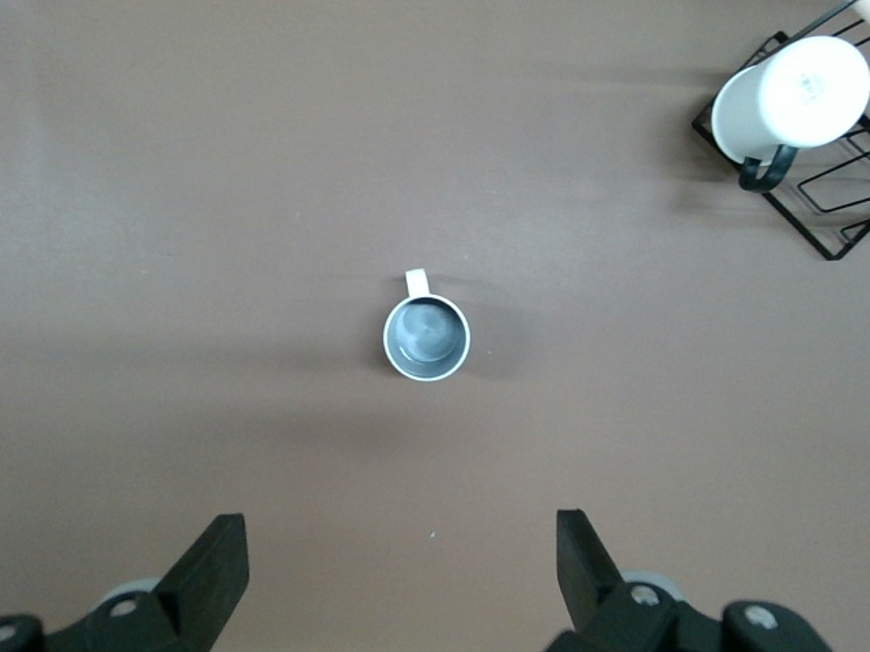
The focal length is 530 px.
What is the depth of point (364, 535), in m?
0.611
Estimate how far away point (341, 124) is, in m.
0.571
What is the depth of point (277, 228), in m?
0.581
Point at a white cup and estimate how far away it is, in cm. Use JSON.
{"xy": [794, 93], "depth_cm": 42.5}
